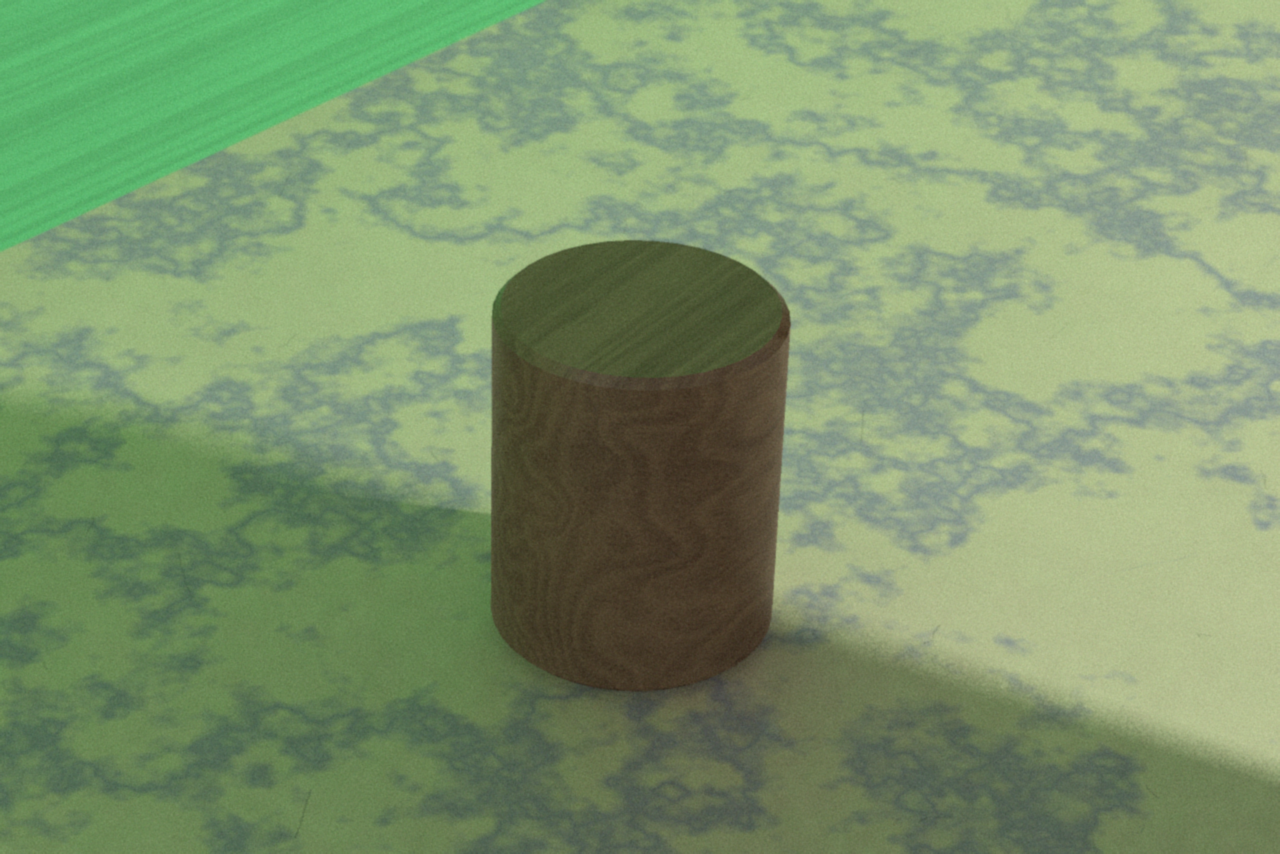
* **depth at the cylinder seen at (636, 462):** 45.6 cm
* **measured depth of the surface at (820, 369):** 57.2 cm
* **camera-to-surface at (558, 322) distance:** 46.3 cm
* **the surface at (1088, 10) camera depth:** 72.6 cm
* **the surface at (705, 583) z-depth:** 47.1 cm
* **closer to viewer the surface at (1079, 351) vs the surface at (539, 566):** the surface at (539, 566)
